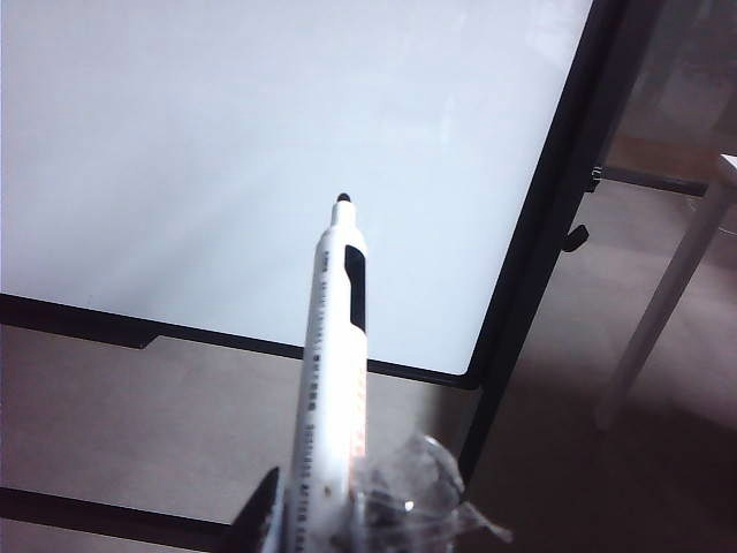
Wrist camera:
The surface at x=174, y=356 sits 147.7 centimetres from the camera.
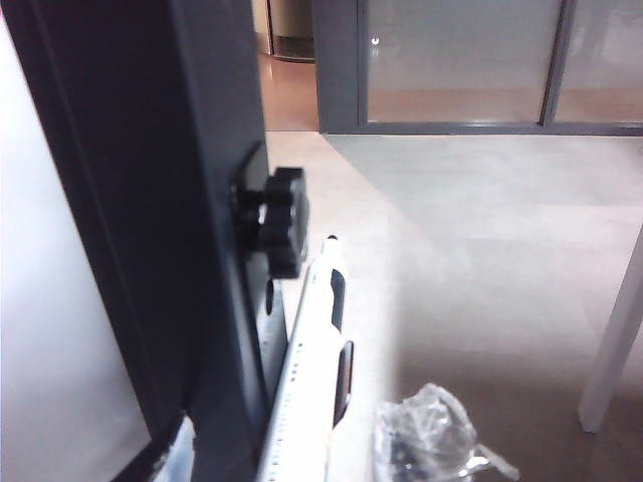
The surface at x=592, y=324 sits 133.2 centimetres from the camera.
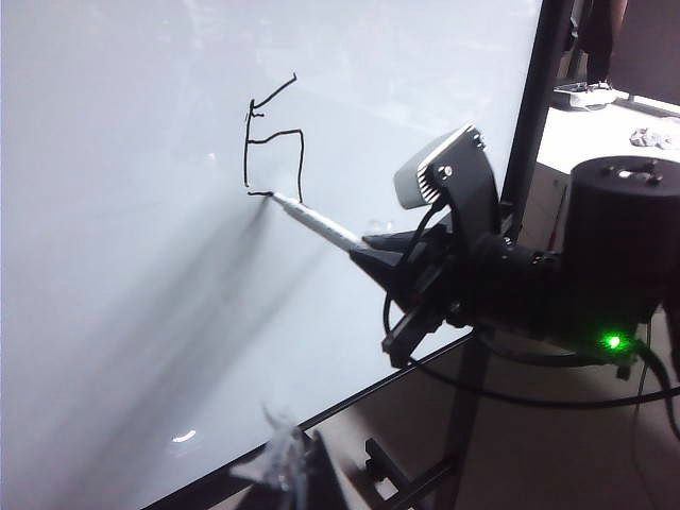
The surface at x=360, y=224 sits 51.0 centimetres from the camera.
